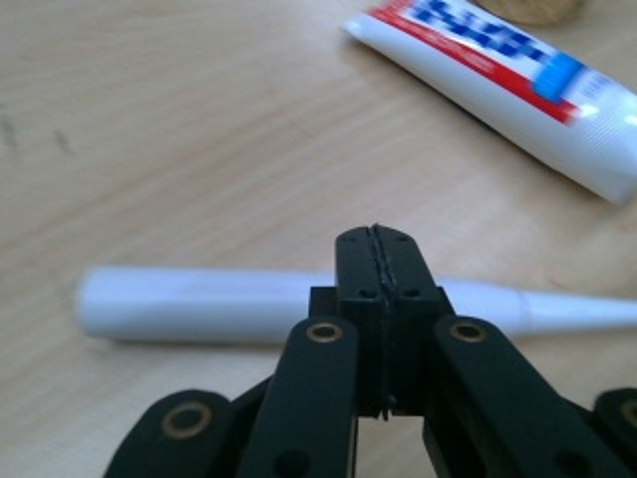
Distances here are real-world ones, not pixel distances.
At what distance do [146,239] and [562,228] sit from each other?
0.173 meters

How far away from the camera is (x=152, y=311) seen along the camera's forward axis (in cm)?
14.6

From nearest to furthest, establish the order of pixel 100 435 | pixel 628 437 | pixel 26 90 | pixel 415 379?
pixel 628 437 → pixel 415 379 → pixel 100 435 → pixel 26 90

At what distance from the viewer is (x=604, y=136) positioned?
16.3cm

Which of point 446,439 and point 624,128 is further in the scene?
point 624,128

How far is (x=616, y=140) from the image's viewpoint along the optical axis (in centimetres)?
16.2

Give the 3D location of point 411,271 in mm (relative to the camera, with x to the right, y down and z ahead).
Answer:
(18, 6, 85)

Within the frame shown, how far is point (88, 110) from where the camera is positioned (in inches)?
8.15

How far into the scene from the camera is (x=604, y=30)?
233mm

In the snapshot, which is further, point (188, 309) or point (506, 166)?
point (506, 166)

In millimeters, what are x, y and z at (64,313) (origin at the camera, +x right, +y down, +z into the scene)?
(-95, 28, 163)

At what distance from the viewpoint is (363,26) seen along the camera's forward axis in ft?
0.704

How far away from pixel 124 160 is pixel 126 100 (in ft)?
0.118

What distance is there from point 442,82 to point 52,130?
0.598 feet

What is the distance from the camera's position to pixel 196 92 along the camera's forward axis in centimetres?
21.2

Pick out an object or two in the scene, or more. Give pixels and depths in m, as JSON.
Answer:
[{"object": "white electric toothbrush", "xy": [233, 303], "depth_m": 0.147}, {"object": "toothpaste tube", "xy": [520, 94], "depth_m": 0.176}]

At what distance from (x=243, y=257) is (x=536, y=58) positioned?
146 millimetres

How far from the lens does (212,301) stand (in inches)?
5.79
